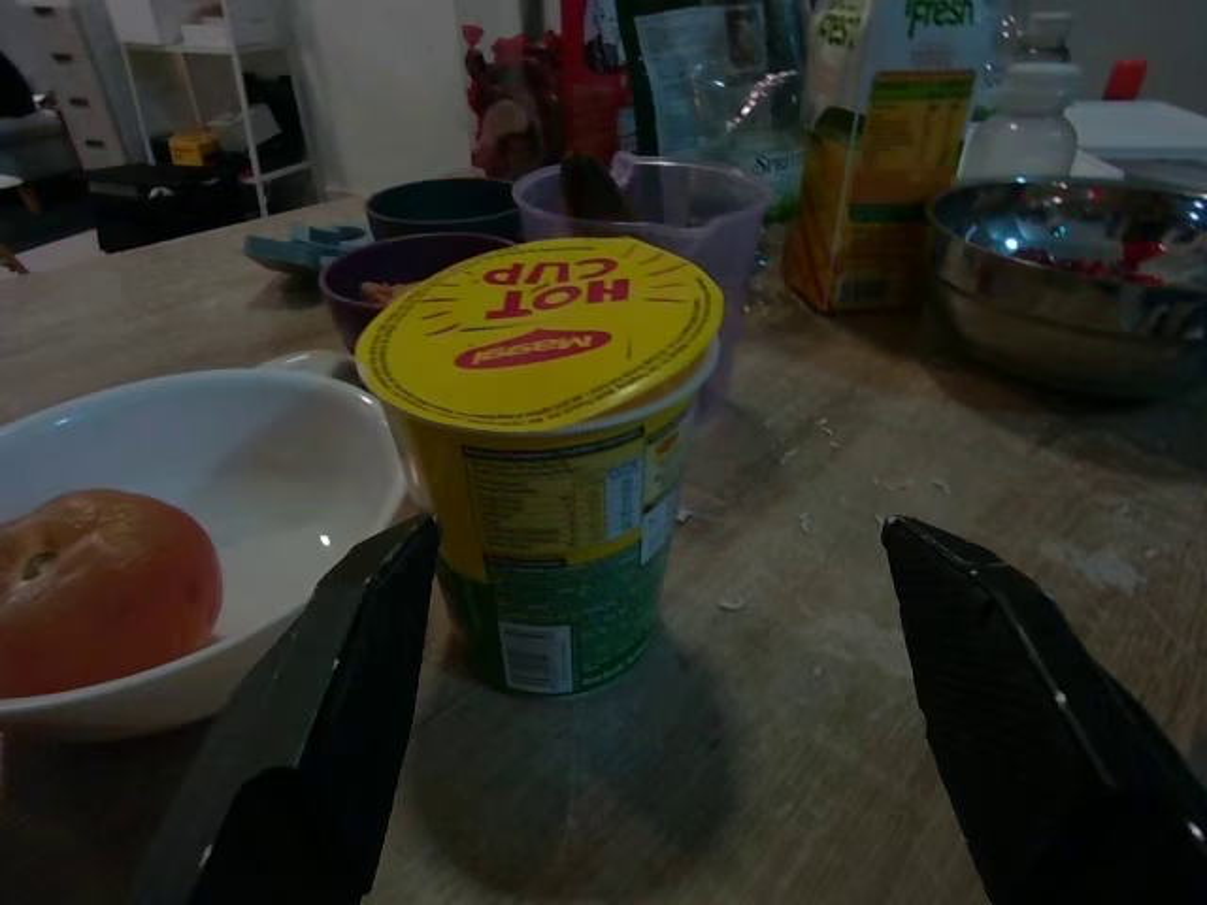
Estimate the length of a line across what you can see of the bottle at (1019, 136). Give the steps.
Real size ≈ 6.7 cm
Endpoints: (1018, 177), (1022, 64)
Size in pixels = √((1022 - 1018)² + (177 - 64)²) = 113 px
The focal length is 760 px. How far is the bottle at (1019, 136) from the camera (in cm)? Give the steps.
Distance = focal length × real size / size in pixels = 760 × 6.7 / 113 = 45.1 cm
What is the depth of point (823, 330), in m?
0.47
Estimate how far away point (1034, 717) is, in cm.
7.1
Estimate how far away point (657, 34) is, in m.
0.44
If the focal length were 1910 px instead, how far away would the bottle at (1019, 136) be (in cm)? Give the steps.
Distance = focal length × real size / size in pixels = 1910 × 6.7 / 113 = 113.2 cm
